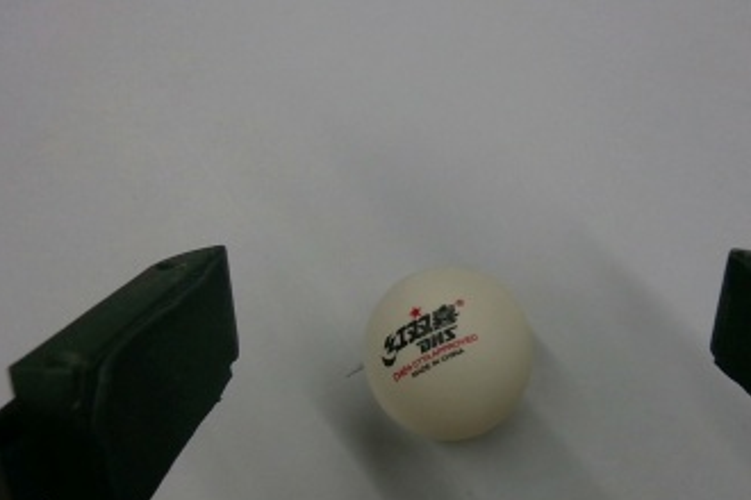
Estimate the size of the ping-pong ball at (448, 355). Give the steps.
Physical size ≈ 3.6 cm
Endpoints: (448, 269), (448, 439)
Size in the image = 439 − 269 = 170 px
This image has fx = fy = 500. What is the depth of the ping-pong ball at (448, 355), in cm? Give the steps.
Depth = focal length × physical size / size in the image = 500 × 3.6 / 170 = 10.6 cm
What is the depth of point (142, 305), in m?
0.067
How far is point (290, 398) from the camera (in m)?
0.128
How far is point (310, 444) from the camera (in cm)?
12.3
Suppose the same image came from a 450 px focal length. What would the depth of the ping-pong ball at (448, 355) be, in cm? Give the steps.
Depth = focal length × physical size / size in the image = 450 × 3.6 / 170 = 9.5 cm
